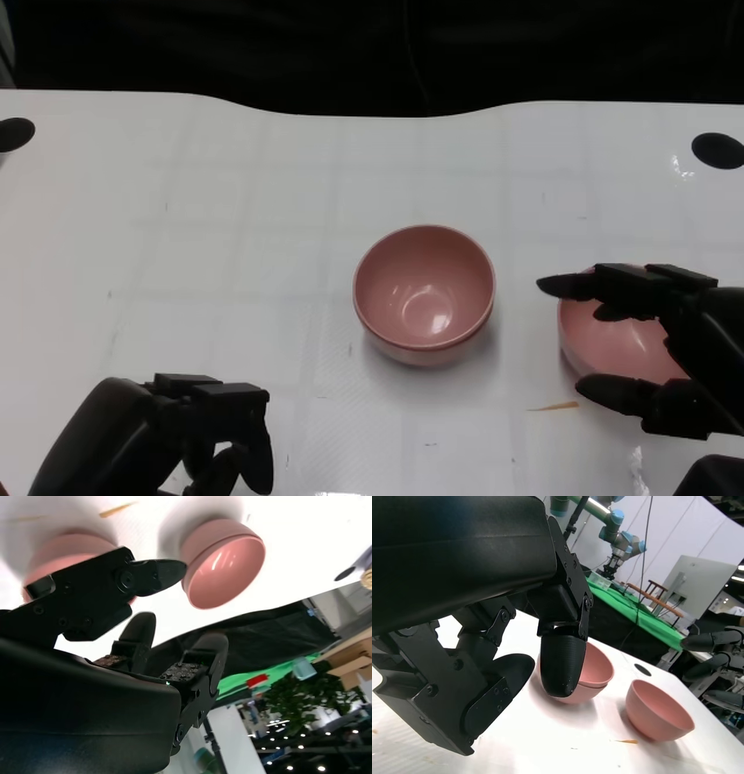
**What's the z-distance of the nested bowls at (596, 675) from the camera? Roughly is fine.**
382 mm

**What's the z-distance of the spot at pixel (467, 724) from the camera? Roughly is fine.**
88 mm

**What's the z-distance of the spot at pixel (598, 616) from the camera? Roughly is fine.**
1028 mm

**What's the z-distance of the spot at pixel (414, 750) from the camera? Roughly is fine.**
188 mm

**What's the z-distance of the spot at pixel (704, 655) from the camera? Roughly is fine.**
1401 mm

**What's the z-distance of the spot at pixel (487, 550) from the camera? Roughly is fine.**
67 mm

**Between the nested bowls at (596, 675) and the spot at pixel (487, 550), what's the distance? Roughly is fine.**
337 mm

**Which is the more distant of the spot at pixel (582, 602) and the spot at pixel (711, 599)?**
the spot at pixel (711, 599)

